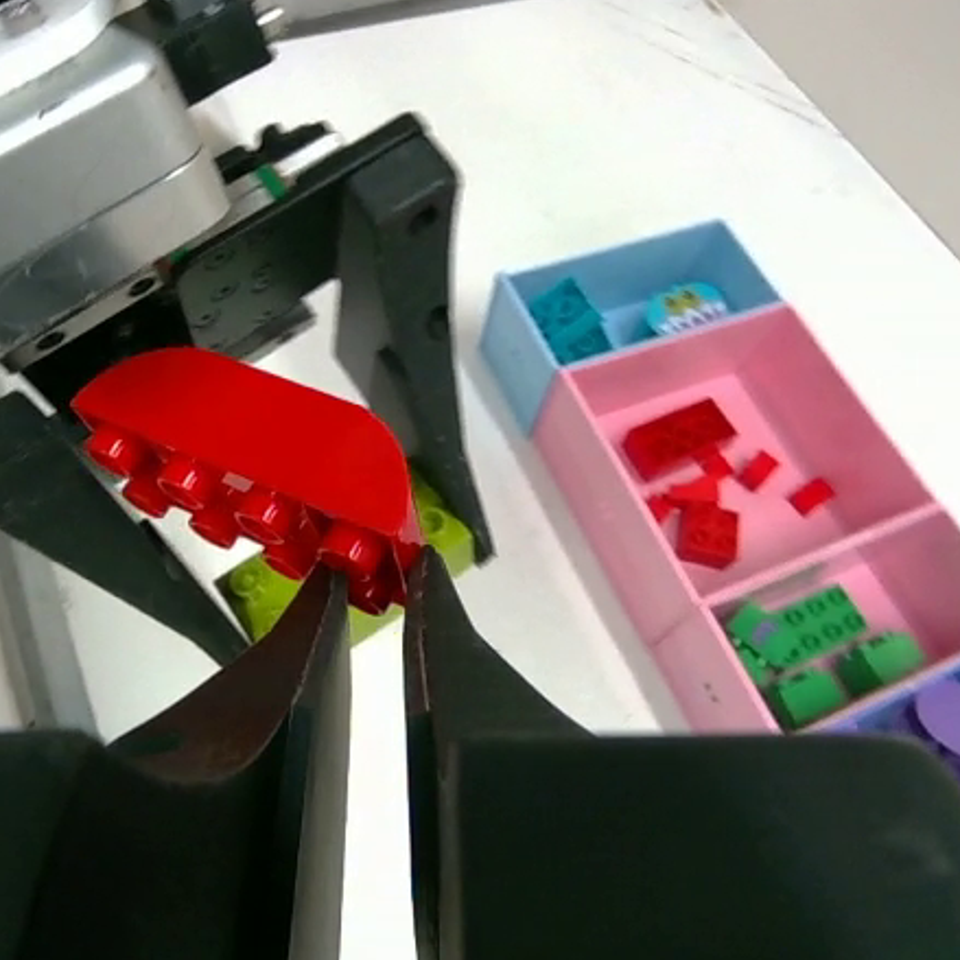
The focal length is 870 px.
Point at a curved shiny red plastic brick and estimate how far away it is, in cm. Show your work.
Position in the image: (184, 423)
Edge pixels: (87, 387), (420, 532)
Size in pixels = sqrt((420 - 87)^2 + (532 - 387)^2) = 363 px
True size ≈ 6.2 cm
Depth = focal length * true size / size in pixels = 870 * 6.2 / 363 = 14.9 cm
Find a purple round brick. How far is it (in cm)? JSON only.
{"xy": [958, 718], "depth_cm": 42.7}
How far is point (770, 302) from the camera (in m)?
0.541
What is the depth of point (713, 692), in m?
0.439
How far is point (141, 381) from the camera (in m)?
0.146
